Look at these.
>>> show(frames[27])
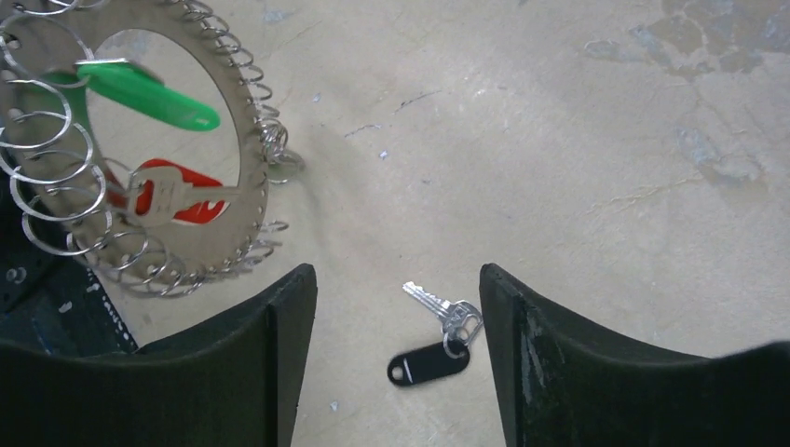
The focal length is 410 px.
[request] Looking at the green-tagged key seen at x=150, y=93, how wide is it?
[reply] 1.4 centimeters
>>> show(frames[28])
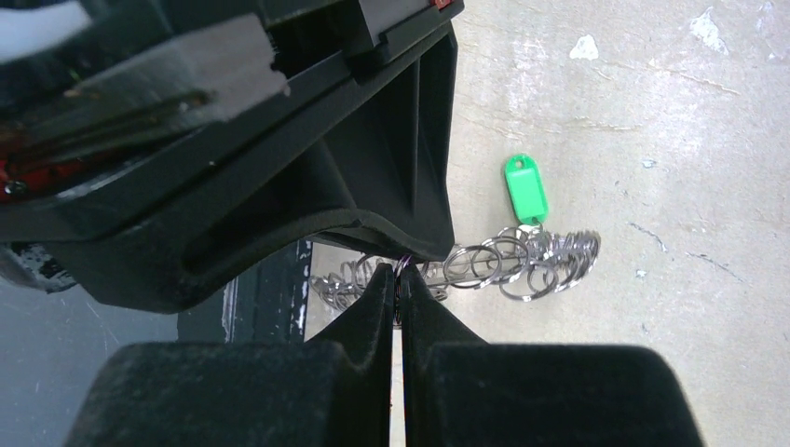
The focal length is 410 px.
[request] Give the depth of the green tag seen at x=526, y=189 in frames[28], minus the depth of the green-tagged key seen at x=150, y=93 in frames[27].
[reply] 12.7 centimeters
